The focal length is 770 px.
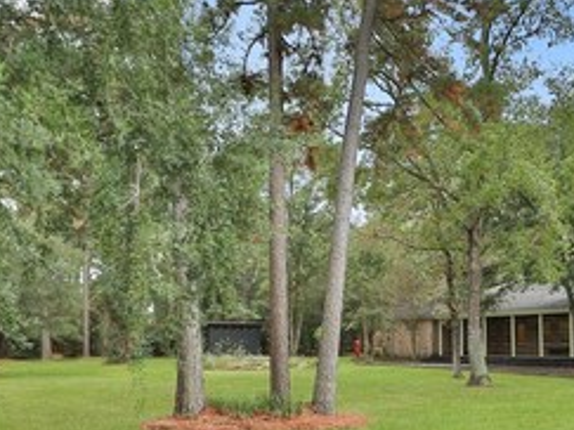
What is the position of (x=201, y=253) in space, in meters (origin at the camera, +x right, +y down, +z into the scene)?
(-0.74, 0.35, 6.69)

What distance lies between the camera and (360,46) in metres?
14.8

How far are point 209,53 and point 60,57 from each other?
6.58 ft

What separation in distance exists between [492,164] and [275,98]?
8.44 meters

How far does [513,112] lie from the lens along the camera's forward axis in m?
21.3

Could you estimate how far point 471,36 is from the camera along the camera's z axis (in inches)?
680

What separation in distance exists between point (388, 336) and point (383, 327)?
2.61 metres

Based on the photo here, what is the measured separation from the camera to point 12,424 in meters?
12.9

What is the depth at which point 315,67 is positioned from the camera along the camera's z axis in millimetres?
15426

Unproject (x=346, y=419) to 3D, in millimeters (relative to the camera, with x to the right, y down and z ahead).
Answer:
(1005, 3494, 12818)

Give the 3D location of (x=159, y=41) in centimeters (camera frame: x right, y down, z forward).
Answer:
(-101, -135, 626)

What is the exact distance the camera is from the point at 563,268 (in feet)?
72.7

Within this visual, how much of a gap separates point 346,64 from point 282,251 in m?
5.85

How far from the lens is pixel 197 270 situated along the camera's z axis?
22.8ft

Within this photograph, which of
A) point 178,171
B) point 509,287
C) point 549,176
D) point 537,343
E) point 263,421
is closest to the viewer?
point 178,171

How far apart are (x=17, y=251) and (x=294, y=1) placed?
34.7 feet

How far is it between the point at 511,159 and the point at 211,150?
1442 centimetres

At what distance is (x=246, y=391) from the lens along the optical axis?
19.1 meters

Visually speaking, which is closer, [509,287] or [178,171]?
[178,171]

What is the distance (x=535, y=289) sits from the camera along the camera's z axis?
36.1 metres

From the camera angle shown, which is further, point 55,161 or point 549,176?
point 549,176

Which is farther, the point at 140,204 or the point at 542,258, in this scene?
the point at 542,258

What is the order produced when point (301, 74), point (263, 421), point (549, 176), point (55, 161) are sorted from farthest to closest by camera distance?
point (549, 176)
point (301, 74)
point (263, 421)
point (55, 161)
